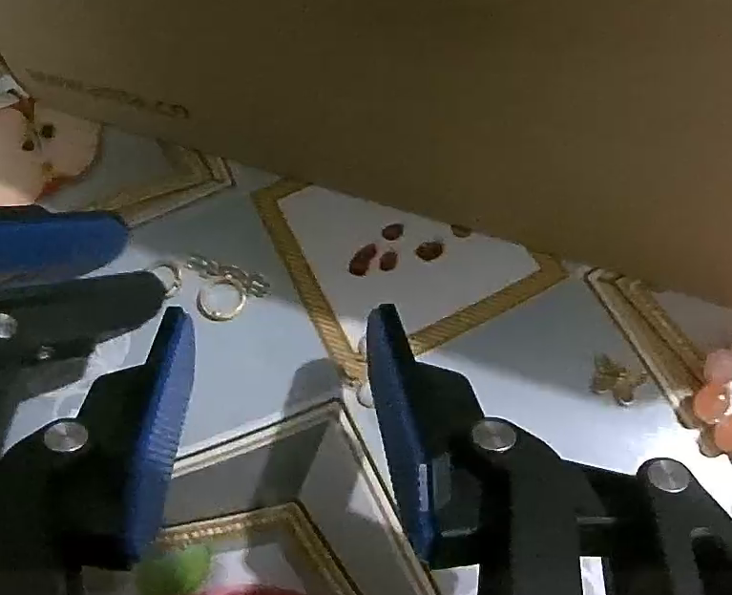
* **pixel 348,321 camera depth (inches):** 6.1
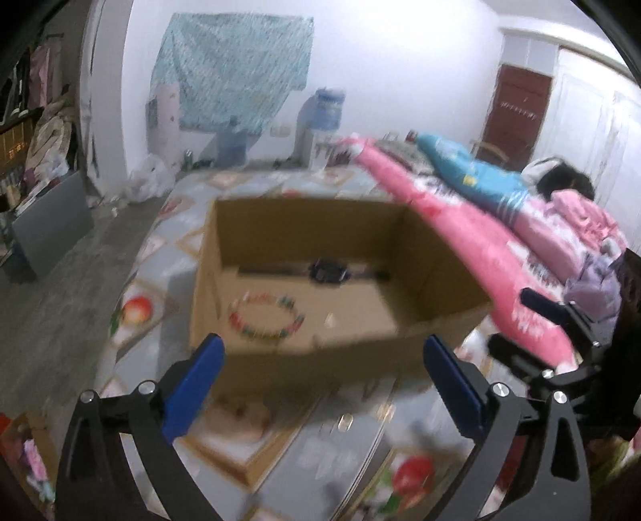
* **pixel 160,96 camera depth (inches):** 49.2
